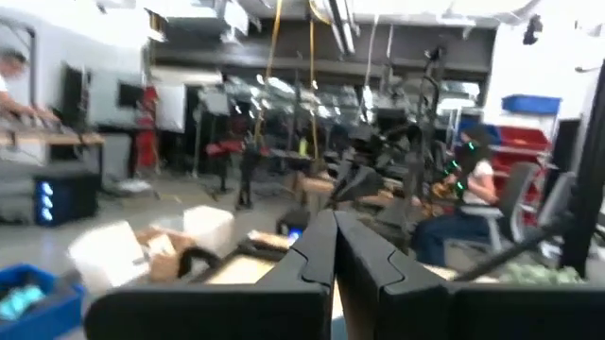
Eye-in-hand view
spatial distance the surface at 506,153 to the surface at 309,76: 270 cm
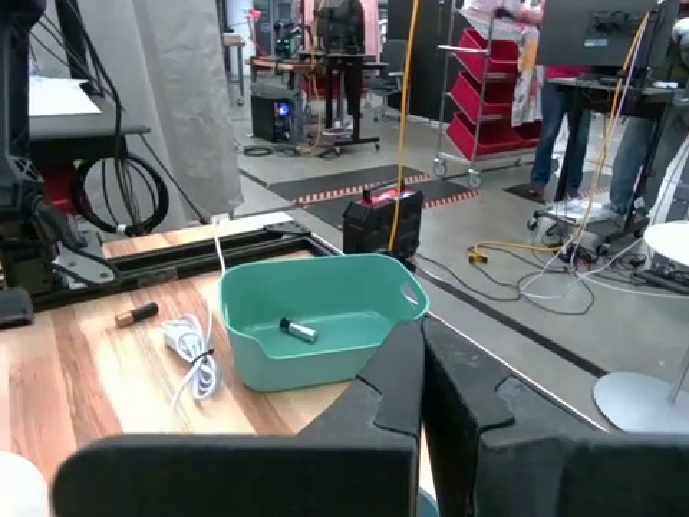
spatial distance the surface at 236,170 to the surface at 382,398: 263 cm
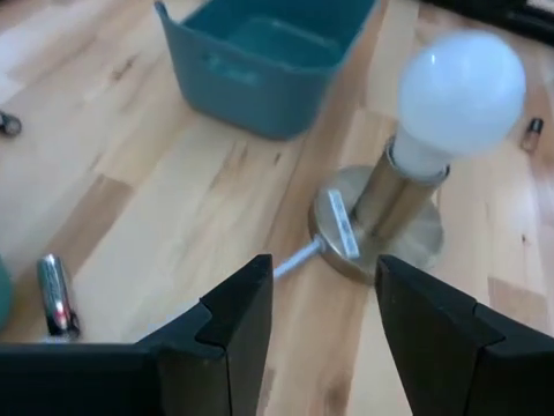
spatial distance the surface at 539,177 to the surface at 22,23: 51 cm
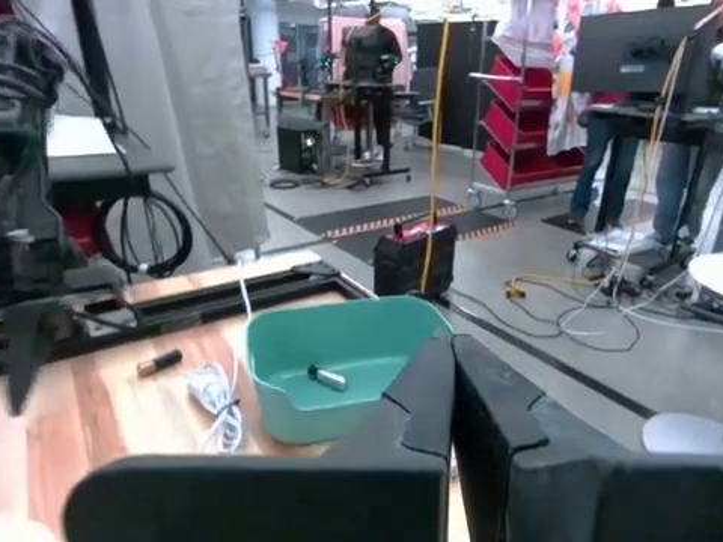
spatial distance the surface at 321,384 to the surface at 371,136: 507 cm
